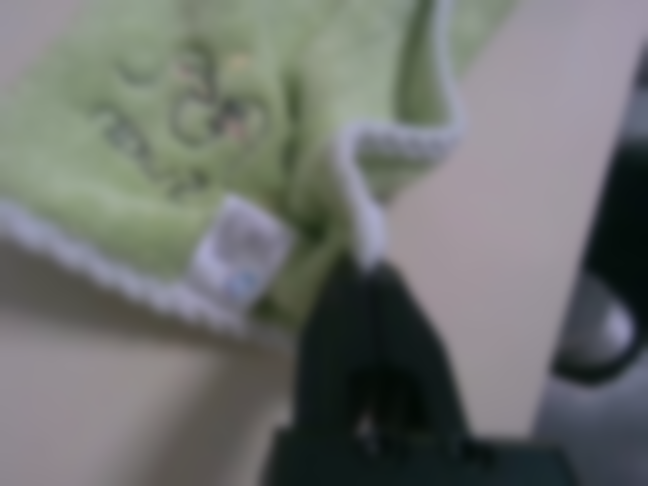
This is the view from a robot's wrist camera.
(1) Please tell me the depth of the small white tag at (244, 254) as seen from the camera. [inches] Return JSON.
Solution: {"estimate_in": 5.0}
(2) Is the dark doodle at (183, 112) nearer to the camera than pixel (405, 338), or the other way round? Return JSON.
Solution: {"estimate": "pixel (405, 338)"}
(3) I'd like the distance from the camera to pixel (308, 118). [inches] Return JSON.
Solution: {"estimate_in": 5.6}
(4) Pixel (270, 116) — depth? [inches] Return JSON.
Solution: {"estimate_in": 5.6}
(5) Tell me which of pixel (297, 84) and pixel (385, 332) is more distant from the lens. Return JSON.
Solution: {"estimate": "pixel (297, 84)"}
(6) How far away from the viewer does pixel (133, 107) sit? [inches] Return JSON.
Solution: {"estimate_in": 5.3}
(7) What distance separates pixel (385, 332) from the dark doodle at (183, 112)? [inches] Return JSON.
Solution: {"estimate_in": 4.1}
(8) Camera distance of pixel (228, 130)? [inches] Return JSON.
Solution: {"estimate_in": 5.6}
